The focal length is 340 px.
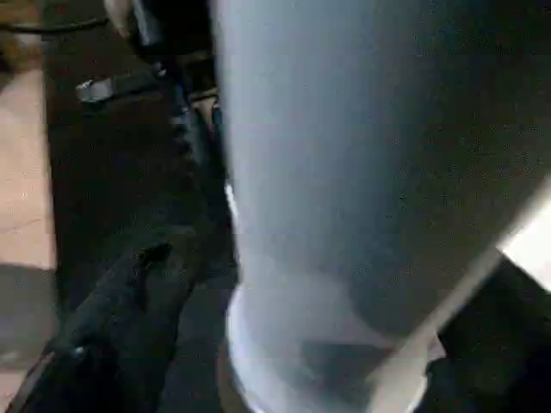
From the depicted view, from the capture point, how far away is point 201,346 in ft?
0.711
